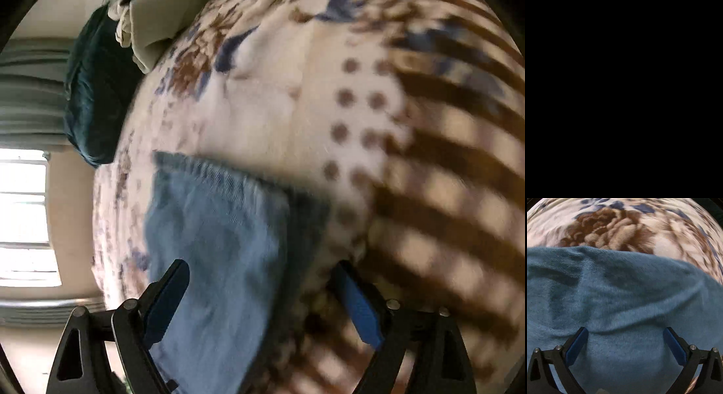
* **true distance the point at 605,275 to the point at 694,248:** 20cm
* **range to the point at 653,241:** 13cm
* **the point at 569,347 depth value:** 6cm
